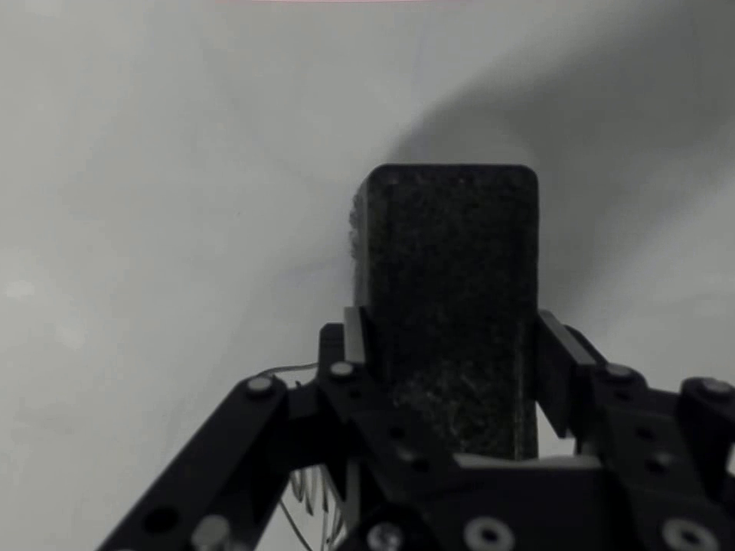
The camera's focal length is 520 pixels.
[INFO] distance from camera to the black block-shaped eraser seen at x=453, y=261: 15.3 cm.
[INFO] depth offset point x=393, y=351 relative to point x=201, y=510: 6.9 cm.
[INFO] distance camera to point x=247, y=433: 10.1 cm.
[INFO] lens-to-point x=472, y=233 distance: 15.4 cm.
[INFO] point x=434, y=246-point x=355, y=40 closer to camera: Point x=434, y=246.
